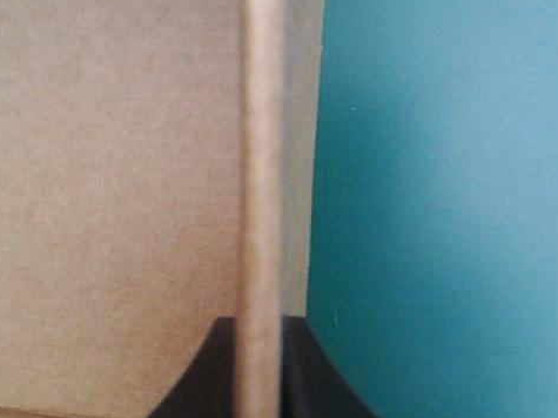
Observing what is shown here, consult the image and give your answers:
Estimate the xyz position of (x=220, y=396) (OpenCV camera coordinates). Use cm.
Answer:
(-0.9, 2.8, 8.7)

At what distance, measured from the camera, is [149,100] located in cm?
18.3

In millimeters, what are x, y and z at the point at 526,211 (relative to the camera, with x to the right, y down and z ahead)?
(107, 1, 259)

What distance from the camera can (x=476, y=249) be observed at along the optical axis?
26.3 centimetres

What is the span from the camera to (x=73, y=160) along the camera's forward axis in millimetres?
187

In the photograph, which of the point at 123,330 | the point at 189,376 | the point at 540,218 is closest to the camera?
the point at 189,376

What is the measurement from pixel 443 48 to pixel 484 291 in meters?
0.11

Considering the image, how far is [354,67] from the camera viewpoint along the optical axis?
0.28 metres

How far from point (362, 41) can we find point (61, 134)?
159mm

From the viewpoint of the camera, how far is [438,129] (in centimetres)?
27.2

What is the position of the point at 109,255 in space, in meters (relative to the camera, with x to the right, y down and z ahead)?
(-0.055, 0.015, 0.185)

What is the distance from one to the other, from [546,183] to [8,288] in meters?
0.22

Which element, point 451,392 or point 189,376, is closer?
point 189,376

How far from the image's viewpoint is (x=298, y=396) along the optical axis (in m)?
0.09

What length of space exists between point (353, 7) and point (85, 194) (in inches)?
6.68

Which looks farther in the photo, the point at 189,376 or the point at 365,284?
the point at 365,284

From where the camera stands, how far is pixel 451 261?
0.27m

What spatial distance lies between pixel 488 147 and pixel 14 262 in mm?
201

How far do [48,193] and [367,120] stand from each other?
0.15m

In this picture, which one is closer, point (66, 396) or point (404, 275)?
point (66, 396)

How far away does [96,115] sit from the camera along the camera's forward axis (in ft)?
0.61

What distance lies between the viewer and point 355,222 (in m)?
0.28

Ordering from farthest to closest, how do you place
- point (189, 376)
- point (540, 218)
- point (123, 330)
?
point (540, 218)
point (123, 330)
point (189, 376)
